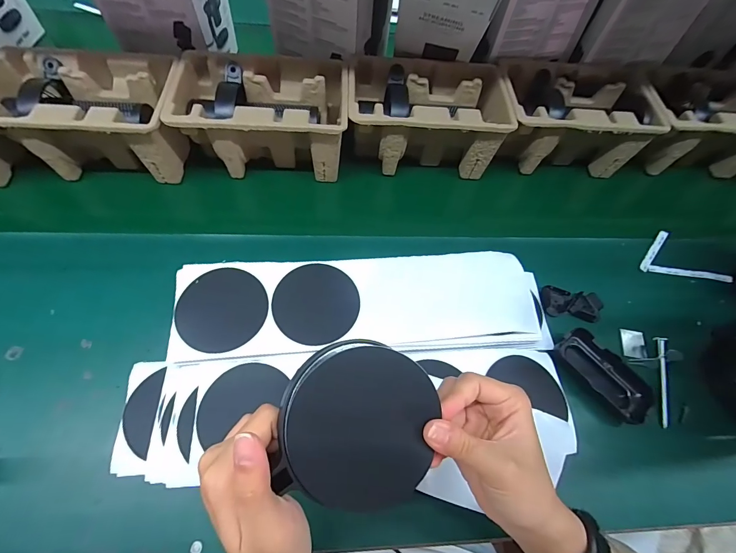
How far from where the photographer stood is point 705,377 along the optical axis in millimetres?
434

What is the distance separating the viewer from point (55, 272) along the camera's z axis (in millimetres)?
431

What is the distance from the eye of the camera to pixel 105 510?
322 millimetres

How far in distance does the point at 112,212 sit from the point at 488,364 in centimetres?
60.0

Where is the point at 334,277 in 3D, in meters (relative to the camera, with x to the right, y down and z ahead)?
(-0.038, 0.001, 0.406)

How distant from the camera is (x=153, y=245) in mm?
454

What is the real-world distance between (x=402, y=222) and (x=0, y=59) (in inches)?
23.34

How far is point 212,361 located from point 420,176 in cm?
41.7

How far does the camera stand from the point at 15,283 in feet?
1.387

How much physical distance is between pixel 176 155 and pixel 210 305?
0.846 feet

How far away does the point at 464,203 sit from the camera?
1.947 ft

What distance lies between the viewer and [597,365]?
16.77 inches

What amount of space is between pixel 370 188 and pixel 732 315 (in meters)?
0.525

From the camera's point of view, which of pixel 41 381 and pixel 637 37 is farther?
pixel 637 37

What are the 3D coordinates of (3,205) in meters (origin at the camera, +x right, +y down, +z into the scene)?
(-0.527, -0.102, 0.507)

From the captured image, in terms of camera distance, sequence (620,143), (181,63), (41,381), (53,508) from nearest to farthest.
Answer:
(53,508), (41,381), (181,63), (620,143)

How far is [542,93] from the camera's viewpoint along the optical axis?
54.0 cm

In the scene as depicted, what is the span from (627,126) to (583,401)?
1.260ft

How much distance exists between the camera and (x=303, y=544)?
0.654 ft

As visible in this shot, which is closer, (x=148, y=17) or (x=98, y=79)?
(x=98, y=79)

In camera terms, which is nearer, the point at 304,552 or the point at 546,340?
the point at 304,552

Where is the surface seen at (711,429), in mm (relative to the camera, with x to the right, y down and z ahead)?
(426, 189, 434)

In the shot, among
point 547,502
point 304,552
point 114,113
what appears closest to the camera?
point 304,552
